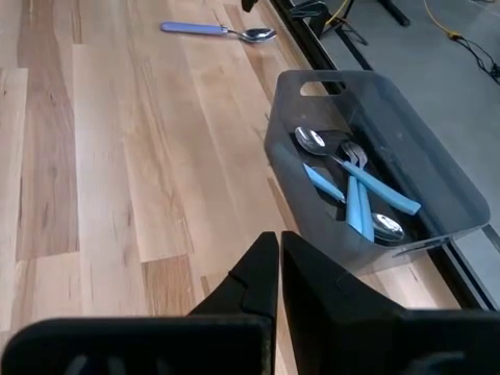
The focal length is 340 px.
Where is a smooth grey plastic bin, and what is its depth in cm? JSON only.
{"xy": [370, 110], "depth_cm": 39.5}
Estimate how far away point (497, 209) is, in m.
1.727
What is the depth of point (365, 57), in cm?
231.4
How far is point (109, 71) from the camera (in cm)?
39.4
